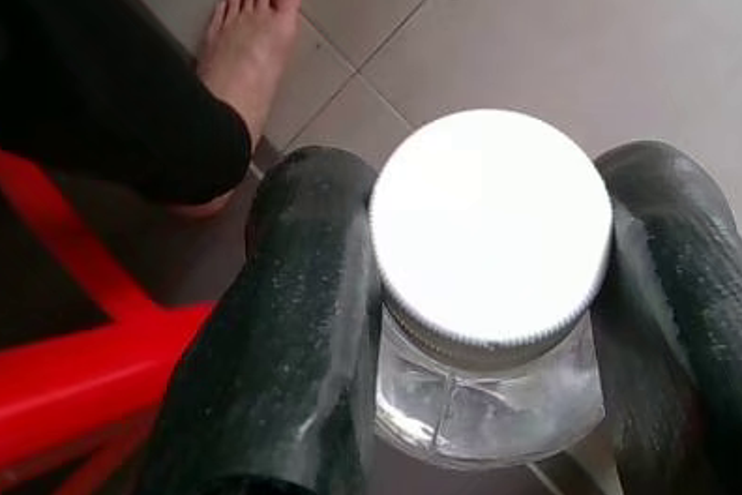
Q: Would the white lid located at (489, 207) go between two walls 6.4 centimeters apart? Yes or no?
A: Yes.
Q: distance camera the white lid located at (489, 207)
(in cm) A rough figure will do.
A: I'd estimate 8 centimeters.
